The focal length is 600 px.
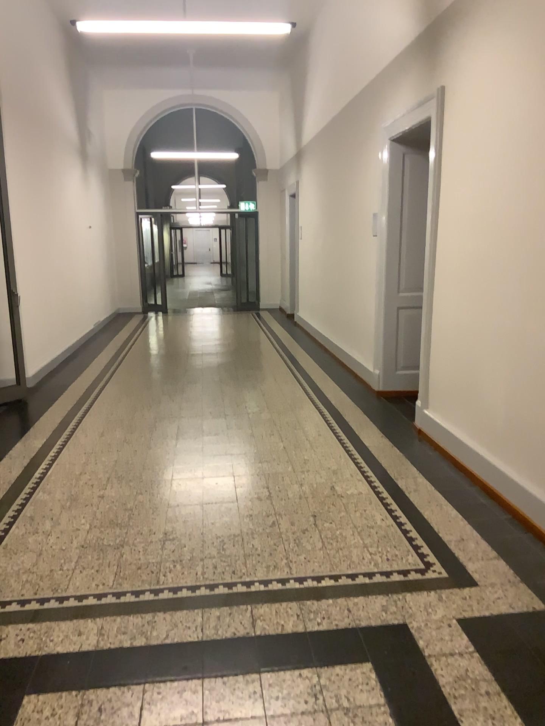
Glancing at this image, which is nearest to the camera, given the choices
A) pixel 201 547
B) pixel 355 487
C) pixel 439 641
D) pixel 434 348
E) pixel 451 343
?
pixel 439 641

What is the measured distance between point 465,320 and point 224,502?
75.3 inches

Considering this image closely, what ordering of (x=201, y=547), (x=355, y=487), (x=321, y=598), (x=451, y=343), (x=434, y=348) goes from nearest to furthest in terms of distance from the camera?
(x=321, y=598) → (x=201, y=547) → (x=355, y=487) → (x=451, y=343) → (x=434, y=348)

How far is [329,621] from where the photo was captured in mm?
2389

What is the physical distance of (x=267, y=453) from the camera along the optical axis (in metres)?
4.23

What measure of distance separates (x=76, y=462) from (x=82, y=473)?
218mm

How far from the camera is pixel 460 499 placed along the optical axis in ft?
11.3

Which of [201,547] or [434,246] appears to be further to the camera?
[434,246]

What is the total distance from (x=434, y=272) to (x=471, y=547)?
84.5 inches

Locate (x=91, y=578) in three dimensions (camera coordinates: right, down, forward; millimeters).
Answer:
(-808, 1001, 2695)

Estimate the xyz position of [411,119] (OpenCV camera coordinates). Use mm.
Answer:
(1128, -1899, 4844)

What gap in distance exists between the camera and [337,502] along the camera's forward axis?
11.3 feet

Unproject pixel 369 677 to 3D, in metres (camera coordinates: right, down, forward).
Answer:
(0.34, 1.12, 2.08)

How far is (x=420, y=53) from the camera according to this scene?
461 cm

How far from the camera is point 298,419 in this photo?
4.95 meters

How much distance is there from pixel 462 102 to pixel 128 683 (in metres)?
3.70

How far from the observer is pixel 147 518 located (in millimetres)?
3270

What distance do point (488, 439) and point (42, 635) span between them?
2597 millimetres

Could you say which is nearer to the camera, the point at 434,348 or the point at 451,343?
the point at 451,343

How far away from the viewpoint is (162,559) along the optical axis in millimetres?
2857

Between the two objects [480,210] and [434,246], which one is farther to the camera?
[434,246]

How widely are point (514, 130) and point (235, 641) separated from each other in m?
2.84

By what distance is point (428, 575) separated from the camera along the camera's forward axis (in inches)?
106
